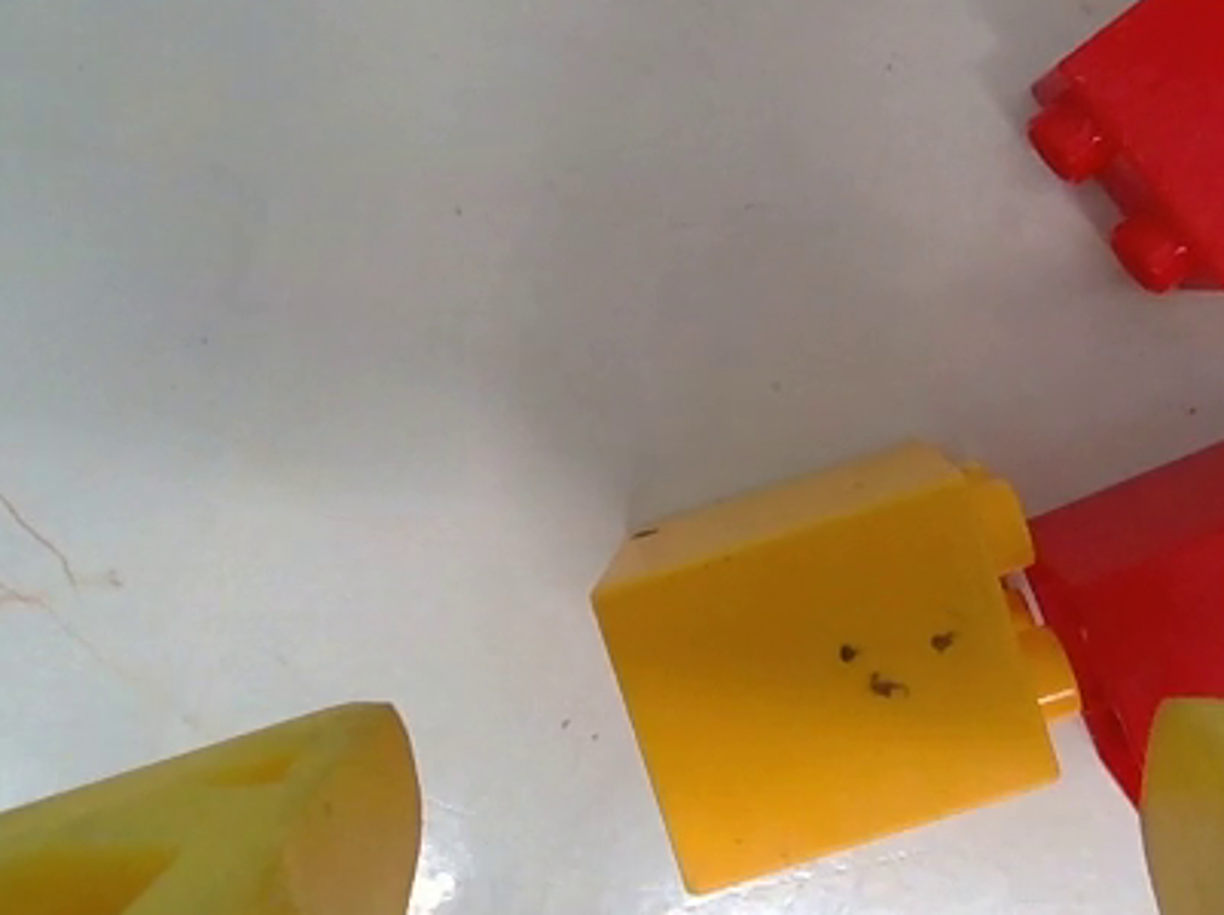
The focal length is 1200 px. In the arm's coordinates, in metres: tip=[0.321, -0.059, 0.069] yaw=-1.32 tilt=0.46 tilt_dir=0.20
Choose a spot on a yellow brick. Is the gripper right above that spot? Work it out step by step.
Yellow brick: pixel (831, 663)
Where the gripper would land: (772, 683)
Gap right in the picture ≈ 0.006 m
Gap up in the picture ≈ 0.003 m
Picture right, in the arm's axes = (cos(yaw), sin(yaw)) = (cos(-1.32), sin(-1.32)) = (0.248, -0.969)
Picture up, in the arm's axes = (-sin(yaw), cos(yaw)) = (0.969, 0.248)
Move = gap right · picture right + gap up · picture up = 0.006 · (0.248, -0.969) + 0.003 · (0.969, 0.248) = (0.004, -0.005) m
New position = tip + move = (0.321, -0.059) + (0.004, -0.005) = (0.325, -0.064) m
Length of the move = √(0.004² + (-0.005)²) = 0.006 m
Lined up (within 0.02 m)? 0.006 < 0.02, so yes
